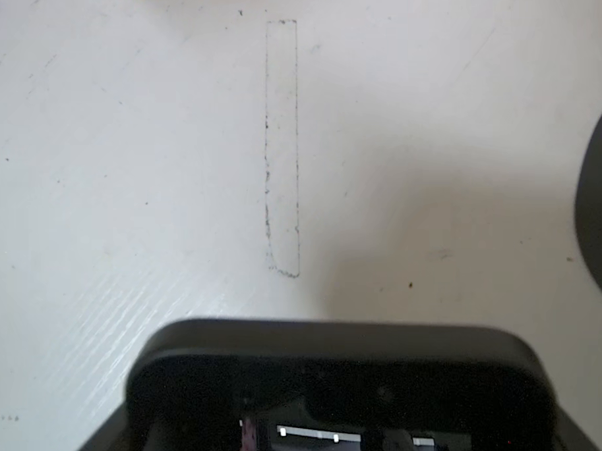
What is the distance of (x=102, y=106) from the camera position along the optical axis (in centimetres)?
17.4

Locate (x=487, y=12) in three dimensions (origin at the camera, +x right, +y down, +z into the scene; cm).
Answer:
(6.5, -6.9, 14.2)

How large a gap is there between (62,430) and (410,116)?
0.516 feet

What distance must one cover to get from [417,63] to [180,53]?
0.297ft

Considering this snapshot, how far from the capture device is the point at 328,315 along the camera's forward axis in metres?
0.152

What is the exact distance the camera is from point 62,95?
0.587 feet

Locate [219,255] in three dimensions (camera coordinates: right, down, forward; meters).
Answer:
(-0.028, 0.009, 0.161)

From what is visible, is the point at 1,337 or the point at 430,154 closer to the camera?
the point at 430,154

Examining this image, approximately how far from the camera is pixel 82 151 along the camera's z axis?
6.90 inches

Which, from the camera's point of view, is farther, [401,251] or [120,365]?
[120,365]

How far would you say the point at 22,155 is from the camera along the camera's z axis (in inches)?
7.14

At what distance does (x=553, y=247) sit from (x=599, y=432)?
50 millimetres

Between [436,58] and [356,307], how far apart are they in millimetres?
84

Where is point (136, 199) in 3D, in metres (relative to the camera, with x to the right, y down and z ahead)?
(-0.060, -0.010, 0.169)

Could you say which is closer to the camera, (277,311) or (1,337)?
(277,311)

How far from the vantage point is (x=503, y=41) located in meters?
0.141

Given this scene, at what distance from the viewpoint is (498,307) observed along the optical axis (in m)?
0.140

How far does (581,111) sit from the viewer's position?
0.135 metres

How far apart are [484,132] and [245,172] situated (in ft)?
0.274

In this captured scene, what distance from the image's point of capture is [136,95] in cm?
17.1
